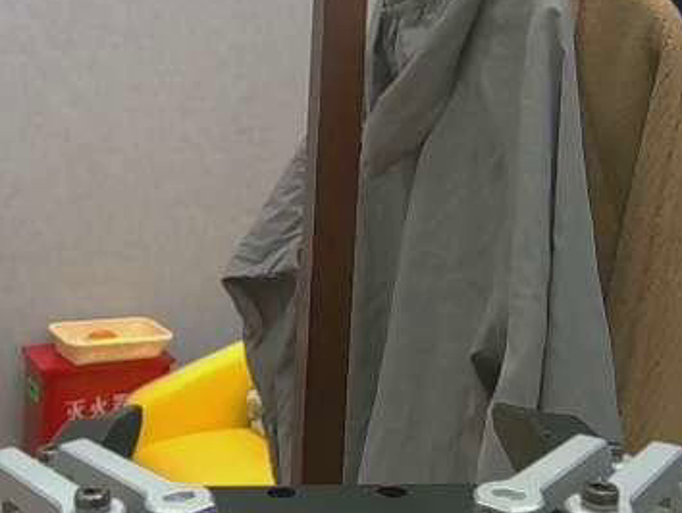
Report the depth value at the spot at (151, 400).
1.80 metres
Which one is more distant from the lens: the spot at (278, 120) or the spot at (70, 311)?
the spot at (278, 120)
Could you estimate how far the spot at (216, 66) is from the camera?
2.15 metres
